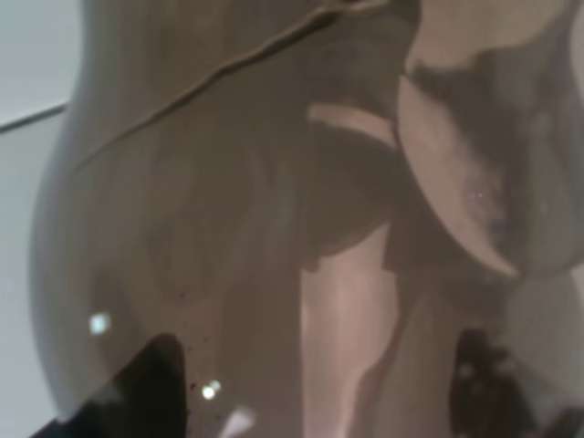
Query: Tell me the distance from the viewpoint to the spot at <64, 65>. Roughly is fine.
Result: 33 cm
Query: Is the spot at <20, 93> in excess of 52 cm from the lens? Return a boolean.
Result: false
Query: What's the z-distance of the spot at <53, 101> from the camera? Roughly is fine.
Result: 33 cm
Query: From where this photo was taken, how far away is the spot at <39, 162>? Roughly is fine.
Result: 32 cm
